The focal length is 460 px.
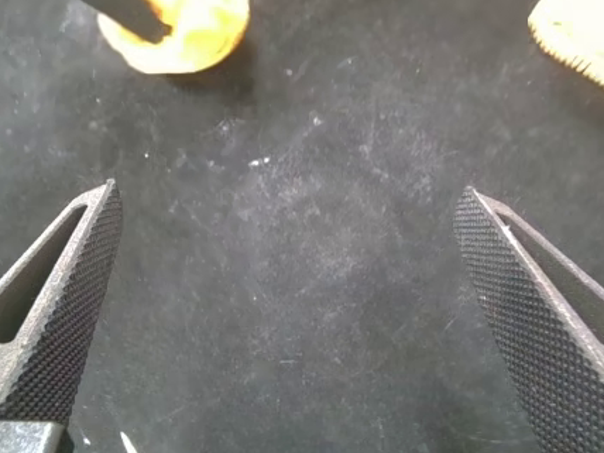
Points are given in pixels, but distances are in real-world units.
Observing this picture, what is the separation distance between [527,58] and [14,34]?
1.071ft

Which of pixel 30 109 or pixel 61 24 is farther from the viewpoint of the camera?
pixel 61 24

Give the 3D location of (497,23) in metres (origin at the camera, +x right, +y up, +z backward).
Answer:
(0.100, 0.105, -0.247)

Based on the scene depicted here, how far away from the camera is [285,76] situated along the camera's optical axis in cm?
25.4

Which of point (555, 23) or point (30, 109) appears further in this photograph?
point (30, 109)

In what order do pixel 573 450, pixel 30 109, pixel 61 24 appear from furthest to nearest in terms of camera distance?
1. pixel 61 24
2. pixel 30 109
3. pixel 573 450

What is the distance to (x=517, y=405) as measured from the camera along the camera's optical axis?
181mm

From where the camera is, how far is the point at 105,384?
203 mm

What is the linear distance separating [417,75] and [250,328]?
15.2cm

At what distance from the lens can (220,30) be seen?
0.726ft

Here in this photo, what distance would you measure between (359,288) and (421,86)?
4.32 inches

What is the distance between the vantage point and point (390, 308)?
7.88 inches

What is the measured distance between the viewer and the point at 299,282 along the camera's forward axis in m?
0.209

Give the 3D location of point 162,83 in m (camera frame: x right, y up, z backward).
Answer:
(-0.083, 0.085, -0.265)

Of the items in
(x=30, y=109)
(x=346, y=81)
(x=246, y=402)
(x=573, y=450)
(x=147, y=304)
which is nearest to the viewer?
(x=573, y=450)

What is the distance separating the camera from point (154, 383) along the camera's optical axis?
0.200m

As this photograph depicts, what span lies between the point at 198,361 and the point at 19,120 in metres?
0.198

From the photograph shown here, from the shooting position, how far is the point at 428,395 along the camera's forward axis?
0.609ft

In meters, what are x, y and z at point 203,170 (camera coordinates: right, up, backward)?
(-0.052, 0.030, -0.238)

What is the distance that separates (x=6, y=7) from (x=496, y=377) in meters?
0.391

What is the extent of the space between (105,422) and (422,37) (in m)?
0.248

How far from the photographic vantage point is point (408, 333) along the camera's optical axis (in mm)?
195
